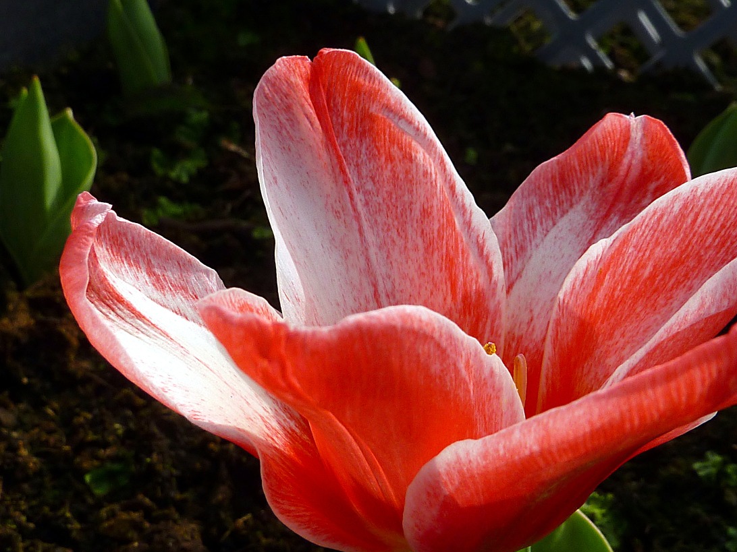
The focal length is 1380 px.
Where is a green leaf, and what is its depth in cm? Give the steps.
Pixel: (65, 196)
Edges: (40, 275), (70, 110)
Size in the image = √((70 − 40)² + (275 − 110)²) = 168 px
Real size ≈ 5.6 cm
Distance from the camera = focal length × real size ÷ size in the image = 1380 × 5.6 ÷ 168 = 46.0 cm
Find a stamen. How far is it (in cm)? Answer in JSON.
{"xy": [521, 376], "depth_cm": 21.2}
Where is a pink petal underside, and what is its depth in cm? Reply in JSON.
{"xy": [574, 451], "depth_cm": 16.5}
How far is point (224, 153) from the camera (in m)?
0.58
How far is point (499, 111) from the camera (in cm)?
66.0
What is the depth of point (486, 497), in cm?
17.5
